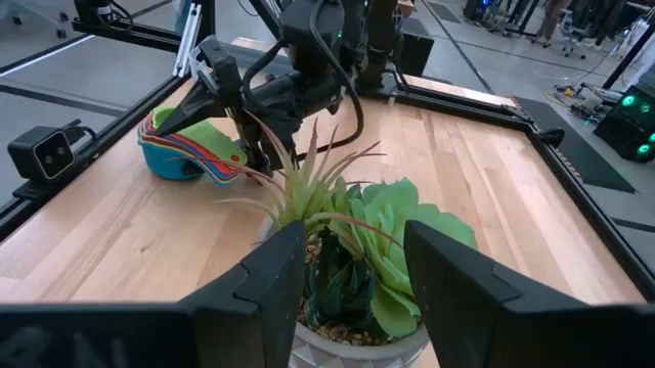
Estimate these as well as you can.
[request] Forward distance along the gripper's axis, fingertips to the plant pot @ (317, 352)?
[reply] The plant pot @ (317, 352) is 1.3 in ahead.
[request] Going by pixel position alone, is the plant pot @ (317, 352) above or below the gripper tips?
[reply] The plant pot @ (317, 352) appears below the gripper tips in the 2D image.
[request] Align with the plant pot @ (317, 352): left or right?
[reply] I'm going with left.
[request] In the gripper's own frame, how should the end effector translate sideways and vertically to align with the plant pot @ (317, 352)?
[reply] It's 0.6 in to the left and 3.3 in down.
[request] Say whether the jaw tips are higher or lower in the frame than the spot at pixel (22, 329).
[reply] In the frame, the jaw tips appear higher than the spot at pixel (22, 329).
